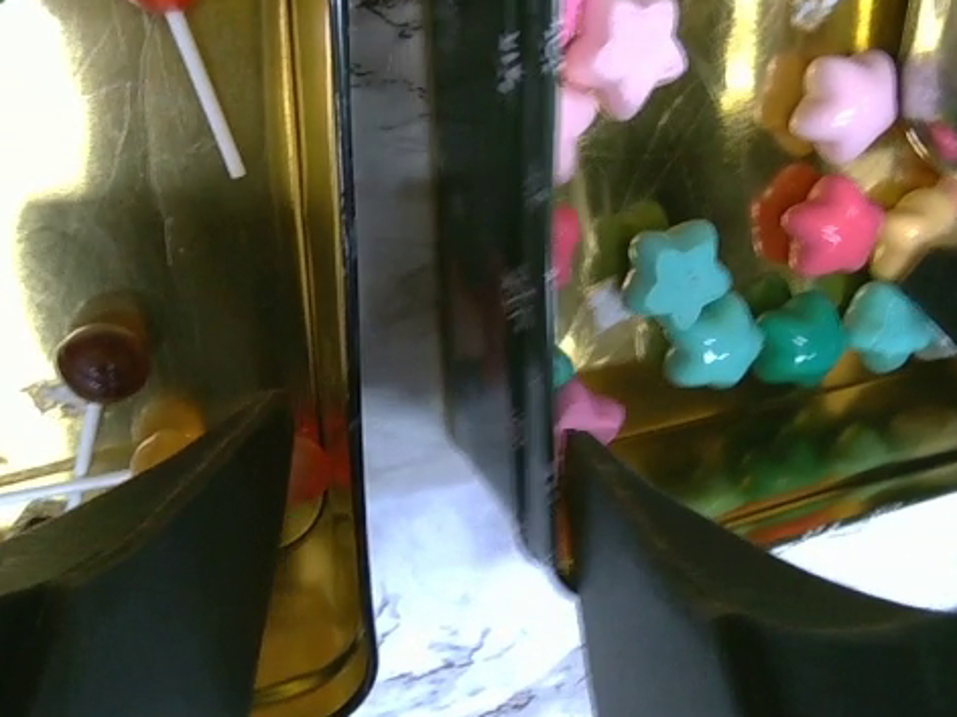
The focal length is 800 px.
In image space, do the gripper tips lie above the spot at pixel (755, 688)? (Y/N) Y.
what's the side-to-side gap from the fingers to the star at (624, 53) Right 3.8 cm.
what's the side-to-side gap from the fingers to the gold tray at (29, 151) Left 6.4 cm.
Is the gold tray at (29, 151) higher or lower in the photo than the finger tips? Higher.
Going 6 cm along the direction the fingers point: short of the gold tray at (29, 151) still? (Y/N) N.
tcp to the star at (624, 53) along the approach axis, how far 5.6 cm.
